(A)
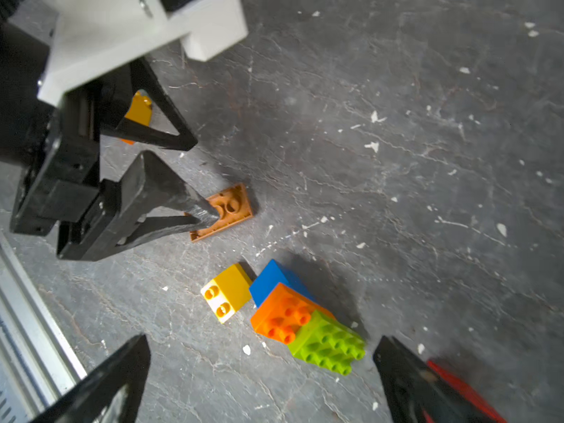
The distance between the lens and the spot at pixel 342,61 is 22 centimetres.
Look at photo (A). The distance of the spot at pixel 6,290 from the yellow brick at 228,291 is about 30 centimetres.
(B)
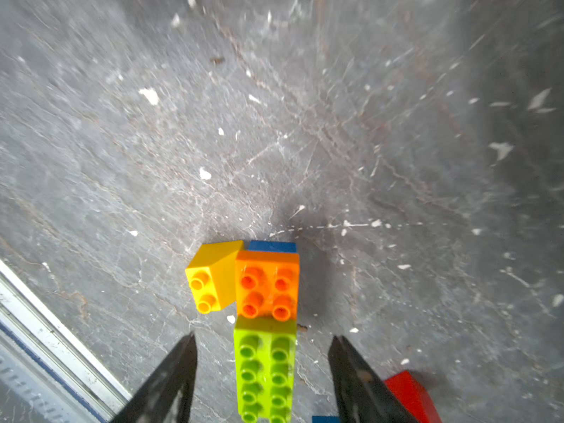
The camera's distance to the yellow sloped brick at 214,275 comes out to 14 centimetres.
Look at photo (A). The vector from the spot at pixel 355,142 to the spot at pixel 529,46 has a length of 15 centimetres.
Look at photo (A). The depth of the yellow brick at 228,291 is 20 centimetres.
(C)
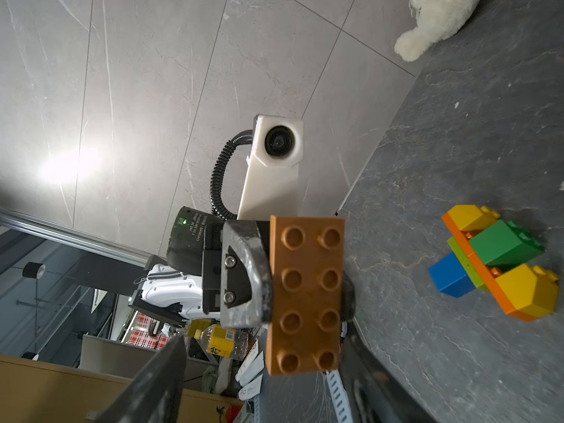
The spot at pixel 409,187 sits 46 centimetres from the camera.
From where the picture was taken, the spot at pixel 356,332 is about 45 centimetres away.
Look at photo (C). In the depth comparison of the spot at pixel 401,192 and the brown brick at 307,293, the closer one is the brown brick at 307,293.
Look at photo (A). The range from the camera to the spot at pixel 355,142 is 22 centimetres.
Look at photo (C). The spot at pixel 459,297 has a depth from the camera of 32 centimetres.
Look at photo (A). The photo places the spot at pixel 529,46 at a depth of 20 centimetres.
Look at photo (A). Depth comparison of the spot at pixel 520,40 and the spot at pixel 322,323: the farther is the spot at pixel 520,40.
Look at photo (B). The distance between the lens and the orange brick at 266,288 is 12 centimetres.
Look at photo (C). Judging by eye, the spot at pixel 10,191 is 61 centimetres from the camera.
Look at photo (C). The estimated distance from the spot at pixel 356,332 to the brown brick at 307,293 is 41 centimetres.
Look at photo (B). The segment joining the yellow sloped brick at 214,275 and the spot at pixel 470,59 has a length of 17 centimetres.
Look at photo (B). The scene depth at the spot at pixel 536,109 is 13 centimetres.
